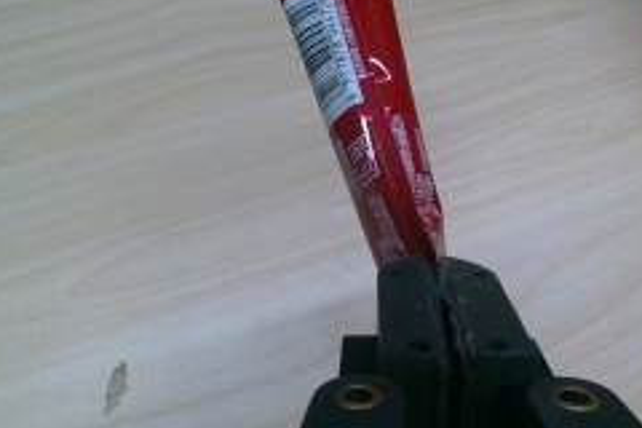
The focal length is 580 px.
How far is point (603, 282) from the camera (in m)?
0.207
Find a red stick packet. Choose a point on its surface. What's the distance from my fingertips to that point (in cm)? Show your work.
Where the fingertips would meet: pixel (432, 317), depth ≈ 11.4 cm
Red stick packet: pixel (370, 119), depth ≈ 11.6 cm
Forward = object depth − fingertip depth = 11.6 − 11.4 = 0.2 cm
Right of the fingertips ≈ -1.2 cm
Down from the fingertips ≈ -3.9 cm
Straight-line distance = √(forward² + right² + down²) = √(0.2² + (-1.2)² + (-3.9)²) = 4.1 cm
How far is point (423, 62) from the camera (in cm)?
25.5
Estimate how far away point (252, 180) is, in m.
0.223
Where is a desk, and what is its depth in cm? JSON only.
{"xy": [17, 223], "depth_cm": 21.1}
